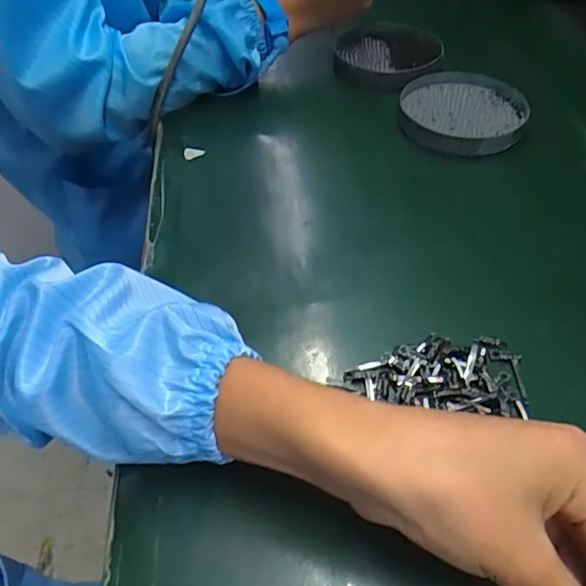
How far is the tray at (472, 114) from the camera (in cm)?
49.7
